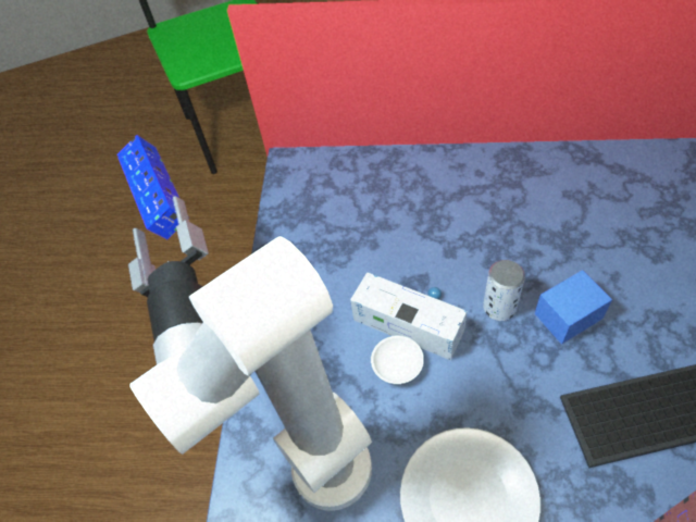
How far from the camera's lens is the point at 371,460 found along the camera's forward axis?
105.3cm

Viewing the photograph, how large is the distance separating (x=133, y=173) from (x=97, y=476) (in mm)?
1280

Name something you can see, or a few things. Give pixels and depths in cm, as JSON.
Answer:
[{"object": "keyboard", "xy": [655, 413], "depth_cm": 103.3}, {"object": "box", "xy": [572, 307], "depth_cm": 110.7}, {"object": "bowl", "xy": [397, 360], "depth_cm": 115.3}]

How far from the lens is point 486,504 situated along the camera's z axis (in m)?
0.99

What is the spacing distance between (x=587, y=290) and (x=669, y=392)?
225 millimetres

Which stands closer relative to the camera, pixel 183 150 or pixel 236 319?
pixel 236 319

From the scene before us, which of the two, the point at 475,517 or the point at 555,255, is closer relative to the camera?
the point at 475,517

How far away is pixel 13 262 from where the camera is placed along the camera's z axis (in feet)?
7.85

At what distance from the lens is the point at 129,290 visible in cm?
226.7

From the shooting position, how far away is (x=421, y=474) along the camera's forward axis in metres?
1.02

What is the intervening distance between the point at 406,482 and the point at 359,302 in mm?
329

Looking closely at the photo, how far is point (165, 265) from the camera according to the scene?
0.82 m

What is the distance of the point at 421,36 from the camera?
1244 millimetres

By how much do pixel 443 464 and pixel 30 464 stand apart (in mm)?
1458

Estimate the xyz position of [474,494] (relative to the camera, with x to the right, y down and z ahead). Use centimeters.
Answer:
(21.0, 38.5, 100.0)

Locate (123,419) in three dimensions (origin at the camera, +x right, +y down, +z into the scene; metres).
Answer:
(-0.706, 0.500, 1.979)

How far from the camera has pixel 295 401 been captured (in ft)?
2.45

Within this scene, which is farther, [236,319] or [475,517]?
[475,517]
